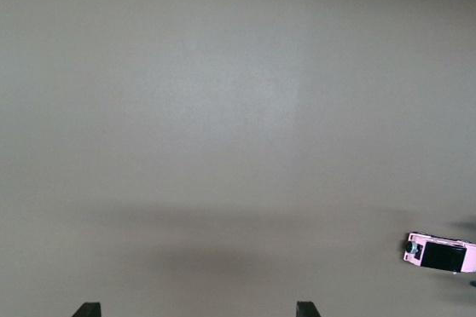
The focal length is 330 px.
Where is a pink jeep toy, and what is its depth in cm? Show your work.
Position in the image: (428, 251)
Opposite edges: (440, 269), (445, 239)
Apparent size = sqrt((445 - 440)^2 + (269 - 239)^2) = 30 px
Physical size ≈ 5.1 cm
Distance = focal length * physical size / apparent size = 330 * 5.1 / 30 = 56.1 cm
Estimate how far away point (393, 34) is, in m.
0.53
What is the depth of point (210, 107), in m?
0.55
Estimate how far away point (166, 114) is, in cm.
54.8
